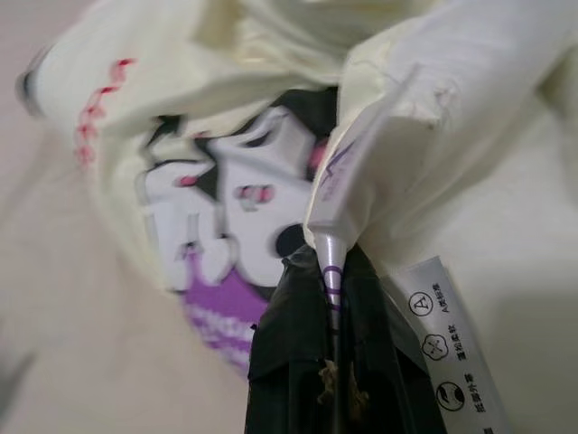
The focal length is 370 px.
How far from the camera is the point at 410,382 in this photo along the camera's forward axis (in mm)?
65

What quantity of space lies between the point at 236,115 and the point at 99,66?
0.12 meters

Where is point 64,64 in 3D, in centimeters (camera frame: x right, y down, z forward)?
(-16.2, -10.7, 26.2)

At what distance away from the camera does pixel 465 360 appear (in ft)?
0.28

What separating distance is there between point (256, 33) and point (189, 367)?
0.644 ft

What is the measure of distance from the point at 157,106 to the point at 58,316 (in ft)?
0.57

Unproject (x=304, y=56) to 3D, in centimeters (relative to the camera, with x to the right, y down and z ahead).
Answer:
(0.8, -8.2, 19.2)

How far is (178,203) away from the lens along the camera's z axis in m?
0.20

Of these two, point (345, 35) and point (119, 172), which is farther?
point (119, 172)

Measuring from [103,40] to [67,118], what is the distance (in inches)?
2.34

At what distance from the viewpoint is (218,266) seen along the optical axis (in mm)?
169

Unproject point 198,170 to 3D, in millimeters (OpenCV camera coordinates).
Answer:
(-49, -23, 197)

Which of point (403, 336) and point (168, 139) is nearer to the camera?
point (403, 336)

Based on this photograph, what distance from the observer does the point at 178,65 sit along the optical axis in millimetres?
218

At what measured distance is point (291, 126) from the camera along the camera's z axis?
17.9cm

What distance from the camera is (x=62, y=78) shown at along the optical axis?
0.26 m

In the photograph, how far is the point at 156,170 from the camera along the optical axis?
0.695 feet

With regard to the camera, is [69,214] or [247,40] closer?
[247,40]

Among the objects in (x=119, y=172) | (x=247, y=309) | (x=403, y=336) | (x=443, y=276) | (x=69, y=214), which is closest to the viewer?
(x=403, y=336)

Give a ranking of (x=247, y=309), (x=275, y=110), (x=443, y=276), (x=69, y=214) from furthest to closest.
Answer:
(x=69, y=214), (x=275, y=110), (x=247, y=309), (x=443, y=276)

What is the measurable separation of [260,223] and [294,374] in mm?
108

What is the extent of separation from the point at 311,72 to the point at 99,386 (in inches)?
9.01

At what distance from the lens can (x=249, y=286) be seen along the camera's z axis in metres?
0.16
